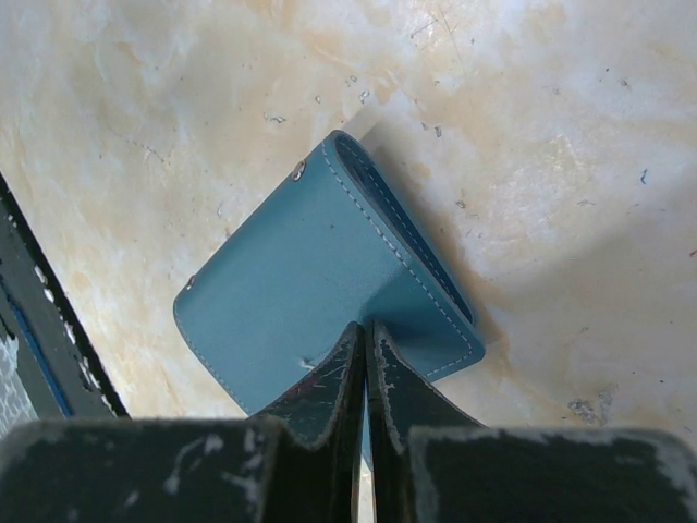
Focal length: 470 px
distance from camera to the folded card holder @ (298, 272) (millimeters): 152
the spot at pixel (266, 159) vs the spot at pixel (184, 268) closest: spot at pixel (266, 159)
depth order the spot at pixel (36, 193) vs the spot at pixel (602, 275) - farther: spot at pixel (36, 193)
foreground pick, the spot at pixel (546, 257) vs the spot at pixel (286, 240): spot at pixel (546, 257)
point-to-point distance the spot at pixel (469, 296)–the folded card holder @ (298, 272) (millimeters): 54
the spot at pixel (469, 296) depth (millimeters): 141
